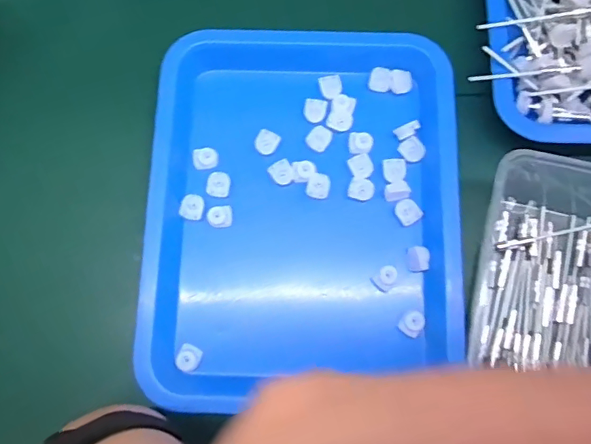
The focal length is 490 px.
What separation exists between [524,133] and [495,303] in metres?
0.129

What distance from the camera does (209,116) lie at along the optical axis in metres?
0.386

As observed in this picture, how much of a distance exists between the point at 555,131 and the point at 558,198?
2.07 inches

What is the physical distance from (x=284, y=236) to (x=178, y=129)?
11.6cm

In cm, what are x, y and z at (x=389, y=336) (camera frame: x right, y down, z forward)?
(7.0, 8.6, 36.5)

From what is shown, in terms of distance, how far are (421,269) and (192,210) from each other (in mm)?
178

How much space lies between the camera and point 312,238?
0.380 meters

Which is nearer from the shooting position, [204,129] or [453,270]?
[453,270]

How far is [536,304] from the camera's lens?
35.2cm

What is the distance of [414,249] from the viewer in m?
0.363

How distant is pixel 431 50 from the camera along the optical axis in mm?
376

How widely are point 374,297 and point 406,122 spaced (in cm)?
14.0

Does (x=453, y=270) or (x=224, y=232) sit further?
(x=224, y=232)

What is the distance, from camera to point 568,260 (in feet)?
1.190

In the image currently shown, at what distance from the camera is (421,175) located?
14.94 inches

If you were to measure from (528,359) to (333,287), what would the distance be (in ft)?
0.482

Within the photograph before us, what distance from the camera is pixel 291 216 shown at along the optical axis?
1.246 ft

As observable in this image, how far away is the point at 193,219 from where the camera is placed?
375 millimetres

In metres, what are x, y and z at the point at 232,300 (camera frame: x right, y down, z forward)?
(-0.048, 0.060, 0.372)

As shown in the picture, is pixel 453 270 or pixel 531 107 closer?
pixel 453 270

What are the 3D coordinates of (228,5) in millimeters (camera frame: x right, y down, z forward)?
(-65, -209, 474)
